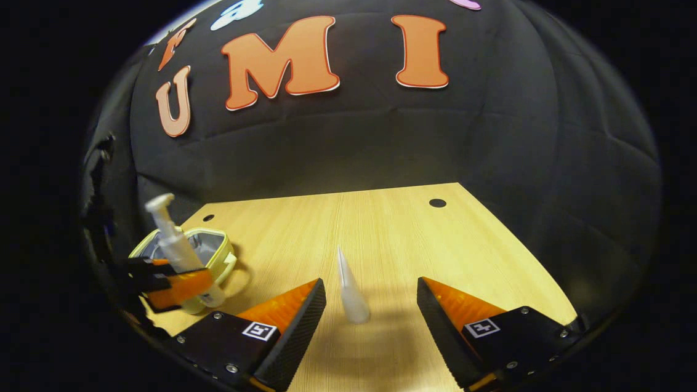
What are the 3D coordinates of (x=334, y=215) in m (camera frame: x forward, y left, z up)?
(0.576, 0.043, -0.064)

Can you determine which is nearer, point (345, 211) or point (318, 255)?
point (318, 255)

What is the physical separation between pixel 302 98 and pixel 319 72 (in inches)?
3.86

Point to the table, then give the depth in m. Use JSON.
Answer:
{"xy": [402, 232], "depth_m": 0.455}

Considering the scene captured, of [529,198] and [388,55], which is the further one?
[529,198]

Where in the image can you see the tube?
(351,288)

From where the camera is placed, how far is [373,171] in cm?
64.5

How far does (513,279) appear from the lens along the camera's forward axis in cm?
24.4

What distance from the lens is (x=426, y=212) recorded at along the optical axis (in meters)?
0.52

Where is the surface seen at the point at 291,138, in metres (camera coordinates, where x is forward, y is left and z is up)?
(0.572, 0.180, 0.203)

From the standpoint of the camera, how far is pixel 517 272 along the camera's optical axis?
25.4 centimetres

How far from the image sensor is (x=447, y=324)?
0.07 metres

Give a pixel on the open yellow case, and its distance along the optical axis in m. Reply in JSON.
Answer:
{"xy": [207, 248], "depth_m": 0.430}

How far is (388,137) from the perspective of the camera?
57.1 centimetres

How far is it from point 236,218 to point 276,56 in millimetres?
615

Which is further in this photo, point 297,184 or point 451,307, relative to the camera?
point 297,184

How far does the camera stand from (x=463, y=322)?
70 millimetres

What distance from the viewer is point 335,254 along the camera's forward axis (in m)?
0.42

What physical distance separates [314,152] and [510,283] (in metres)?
0.65

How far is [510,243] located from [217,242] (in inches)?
28.79
